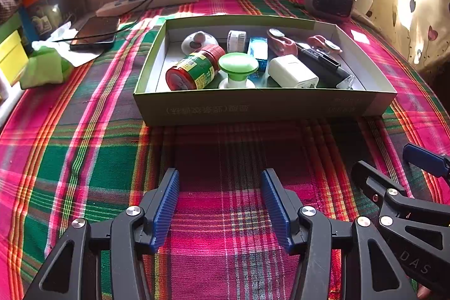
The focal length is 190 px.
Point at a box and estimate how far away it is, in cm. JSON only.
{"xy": [160, 106], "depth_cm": 13.2}
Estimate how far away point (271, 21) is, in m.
0.223
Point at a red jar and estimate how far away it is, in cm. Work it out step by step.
Position in the image: (197, 69)
Opposite edges: (187, 55), (207, 84)
Span in the image = sqrt((207 - 187)^2 + (84 - 55)^2) = 35 px
Actual span ≈ 3.0 cm
Distance = focal length * actual span / span in the image = 190 * 3.0 / 35 = 16.3 cm
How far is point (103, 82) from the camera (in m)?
0.197
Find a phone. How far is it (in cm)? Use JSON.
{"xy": [101, 26], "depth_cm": 27.8}
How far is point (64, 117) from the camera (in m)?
0.164
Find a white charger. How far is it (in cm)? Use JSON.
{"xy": [291, 73], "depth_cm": 16.0}
